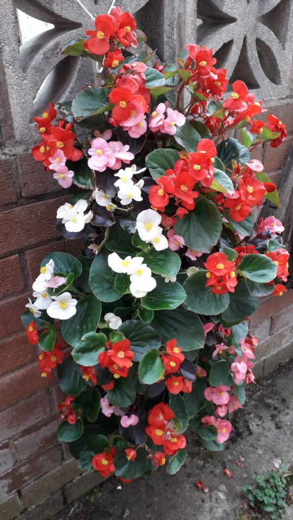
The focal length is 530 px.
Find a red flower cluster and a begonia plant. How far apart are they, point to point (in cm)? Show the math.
Red flower cluster: pixel (55, 138), depth ≈ 80.0 cm
Begonia plant: pixel (154, 251), depth ≈ 84.1 cm
Offset across the image ≈ 22.8 cm
Depth offset = 84.1 - 80.0 = 4.1 cm
Total distance = sqrt(offset across the image^2 + depth offset^2) = sqrt(22.8^2 + 4.1^2) = 23.2 cm
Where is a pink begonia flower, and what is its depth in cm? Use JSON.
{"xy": [100, 155], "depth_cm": 79.4}
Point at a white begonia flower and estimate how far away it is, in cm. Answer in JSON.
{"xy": [148, 224], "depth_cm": 80.5}
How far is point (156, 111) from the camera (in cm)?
81.9
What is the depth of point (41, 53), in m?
0.93
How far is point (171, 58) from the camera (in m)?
1.05
